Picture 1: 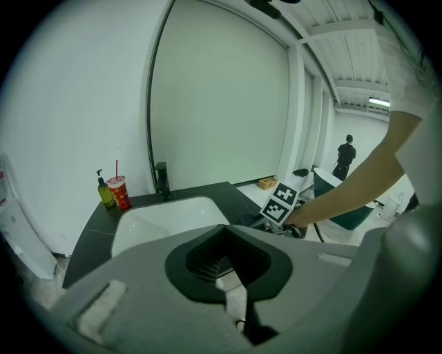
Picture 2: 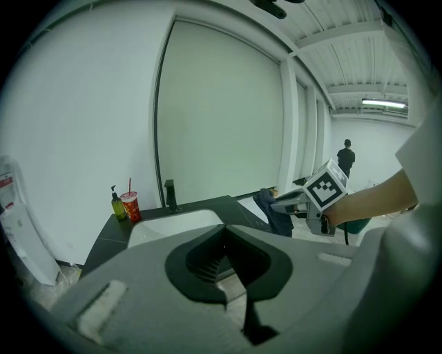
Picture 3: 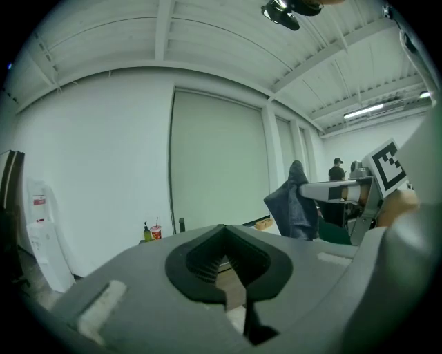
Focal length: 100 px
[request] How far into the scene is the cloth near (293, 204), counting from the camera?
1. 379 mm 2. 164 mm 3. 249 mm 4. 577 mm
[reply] 2
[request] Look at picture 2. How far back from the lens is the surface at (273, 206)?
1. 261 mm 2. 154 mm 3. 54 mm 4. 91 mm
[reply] 1
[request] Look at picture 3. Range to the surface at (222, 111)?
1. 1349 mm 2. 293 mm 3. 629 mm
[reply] 1
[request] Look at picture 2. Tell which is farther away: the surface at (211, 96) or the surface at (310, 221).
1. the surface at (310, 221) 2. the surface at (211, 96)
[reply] 2
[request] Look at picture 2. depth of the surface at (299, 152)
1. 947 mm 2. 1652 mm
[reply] 2
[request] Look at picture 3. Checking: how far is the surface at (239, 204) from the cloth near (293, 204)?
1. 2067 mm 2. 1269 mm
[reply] 2
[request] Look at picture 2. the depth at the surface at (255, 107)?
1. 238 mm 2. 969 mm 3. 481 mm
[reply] 2
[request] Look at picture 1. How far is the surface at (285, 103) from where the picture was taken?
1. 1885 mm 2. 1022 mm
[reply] 2
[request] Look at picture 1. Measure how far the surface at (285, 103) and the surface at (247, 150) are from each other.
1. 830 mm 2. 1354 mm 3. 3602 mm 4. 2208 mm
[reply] 1
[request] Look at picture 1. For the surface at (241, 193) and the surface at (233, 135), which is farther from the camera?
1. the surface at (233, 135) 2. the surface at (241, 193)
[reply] 1
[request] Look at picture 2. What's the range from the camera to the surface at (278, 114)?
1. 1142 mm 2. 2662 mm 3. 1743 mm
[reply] 1
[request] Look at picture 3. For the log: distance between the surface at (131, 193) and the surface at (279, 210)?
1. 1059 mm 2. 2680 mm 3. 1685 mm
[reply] 1
